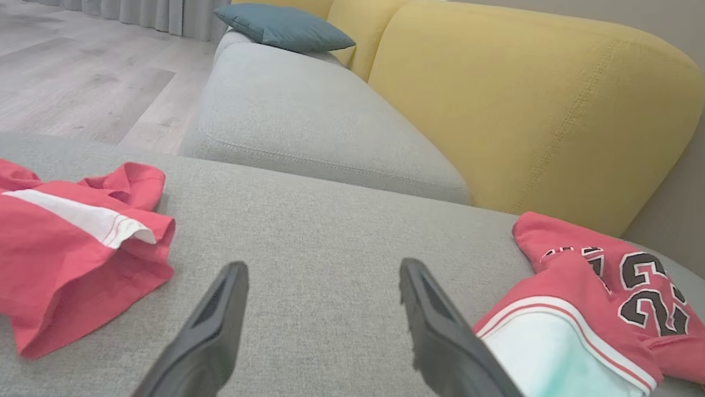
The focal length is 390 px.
**depth from camera for the point at (228, 297)**
I'd say 86 millimetres.

**How much distance separates the camera from the point at (617, 140)?**
About 706 millimetres from the camera.

**Quick one: depth of the point at (77, 178)?**
Around 331 millimetres.

